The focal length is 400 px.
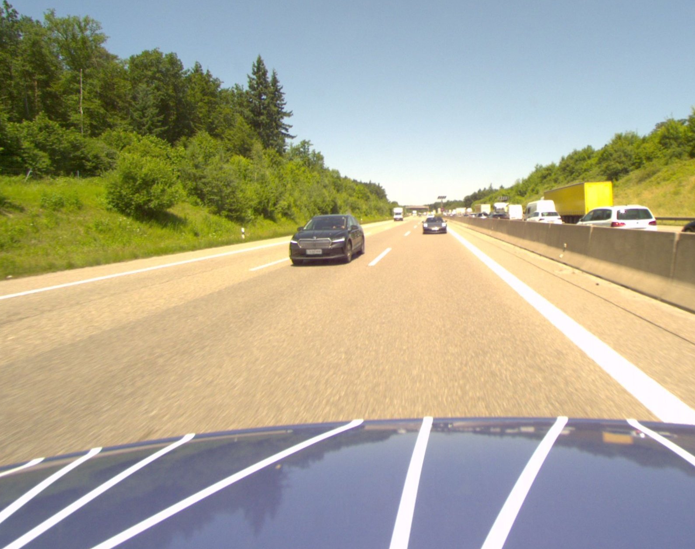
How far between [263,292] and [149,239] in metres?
18.8

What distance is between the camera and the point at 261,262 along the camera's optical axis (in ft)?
52.2

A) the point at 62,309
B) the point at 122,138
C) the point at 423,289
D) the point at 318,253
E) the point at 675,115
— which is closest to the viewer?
the point at 423,289

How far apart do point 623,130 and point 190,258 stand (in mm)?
78479

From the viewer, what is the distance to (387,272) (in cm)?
1141

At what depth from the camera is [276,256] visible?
18168mm

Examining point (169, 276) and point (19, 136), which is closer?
point (169, 276)

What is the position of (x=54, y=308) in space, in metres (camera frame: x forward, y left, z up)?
(9.65, 5.73, -0.56)

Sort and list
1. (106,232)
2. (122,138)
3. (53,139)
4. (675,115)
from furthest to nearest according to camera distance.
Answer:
(675,115), (122,138), (53,139), (106,232)

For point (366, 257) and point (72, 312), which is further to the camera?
point (366, 257)

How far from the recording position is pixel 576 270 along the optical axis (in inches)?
365

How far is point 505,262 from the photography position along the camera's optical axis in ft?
39.2

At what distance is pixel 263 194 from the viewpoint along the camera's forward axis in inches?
1715

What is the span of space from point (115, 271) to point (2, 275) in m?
2.71

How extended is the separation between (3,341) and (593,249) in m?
11.0

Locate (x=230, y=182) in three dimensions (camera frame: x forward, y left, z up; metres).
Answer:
(37.10, 9.85, 8.28)

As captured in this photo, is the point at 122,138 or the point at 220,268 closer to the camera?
the point at 220,268

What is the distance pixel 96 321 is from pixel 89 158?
34.0m

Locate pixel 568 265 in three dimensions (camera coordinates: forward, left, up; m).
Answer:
(9.98, -6.06, 0.20)

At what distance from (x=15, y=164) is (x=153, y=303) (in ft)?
91.6

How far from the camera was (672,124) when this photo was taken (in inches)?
1958

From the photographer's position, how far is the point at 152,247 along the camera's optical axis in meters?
24.8

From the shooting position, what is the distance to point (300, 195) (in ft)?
186
